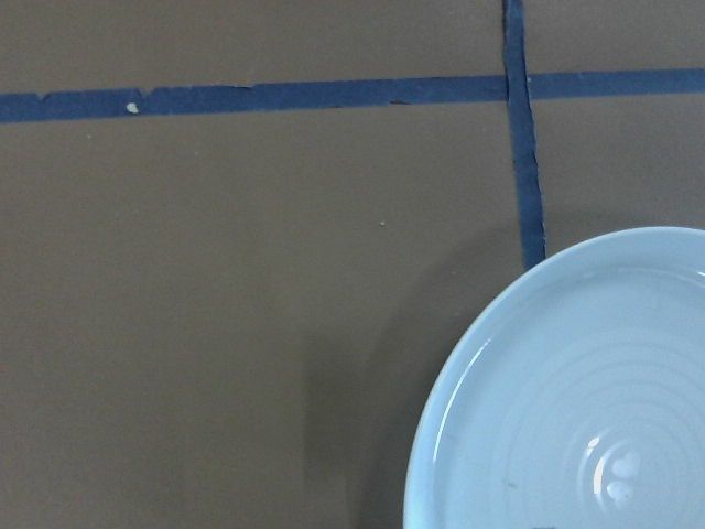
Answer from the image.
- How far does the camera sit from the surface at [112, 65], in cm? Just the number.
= 17.3
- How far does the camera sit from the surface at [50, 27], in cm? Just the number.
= 17.0
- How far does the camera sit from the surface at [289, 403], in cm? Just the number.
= 17.6
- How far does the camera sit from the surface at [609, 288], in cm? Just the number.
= 18.3
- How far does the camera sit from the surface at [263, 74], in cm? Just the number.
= 18.0
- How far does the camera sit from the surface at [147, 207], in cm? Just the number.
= 17.2
